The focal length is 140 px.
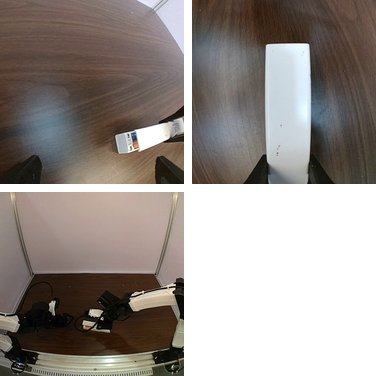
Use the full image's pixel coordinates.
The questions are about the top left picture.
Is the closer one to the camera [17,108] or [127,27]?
[17,108]

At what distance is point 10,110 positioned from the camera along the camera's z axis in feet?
0.475

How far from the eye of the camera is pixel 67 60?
0.703 feet

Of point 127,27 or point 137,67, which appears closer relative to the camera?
point 137,67

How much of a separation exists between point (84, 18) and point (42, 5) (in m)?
0.099

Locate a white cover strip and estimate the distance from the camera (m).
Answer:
[159,134], 0.182 m

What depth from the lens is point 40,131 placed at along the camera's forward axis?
0.153 meters

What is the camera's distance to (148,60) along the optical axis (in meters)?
0.345

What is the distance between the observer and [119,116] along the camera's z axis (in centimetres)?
22.0

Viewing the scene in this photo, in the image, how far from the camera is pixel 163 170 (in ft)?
0.248

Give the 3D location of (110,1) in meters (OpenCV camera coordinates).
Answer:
(0.061, -0.303, 0.397)

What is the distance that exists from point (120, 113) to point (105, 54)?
0.118 metres

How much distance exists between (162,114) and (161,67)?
0.162 metres

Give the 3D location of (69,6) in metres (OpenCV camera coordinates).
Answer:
(-0.053, -0.197, 0.277)

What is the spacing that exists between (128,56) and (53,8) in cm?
19.7

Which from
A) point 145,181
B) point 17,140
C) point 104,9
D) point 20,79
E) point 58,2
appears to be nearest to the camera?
point 17,140

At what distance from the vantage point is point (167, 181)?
71 mm

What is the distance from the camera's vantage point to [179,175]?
2.30 inches
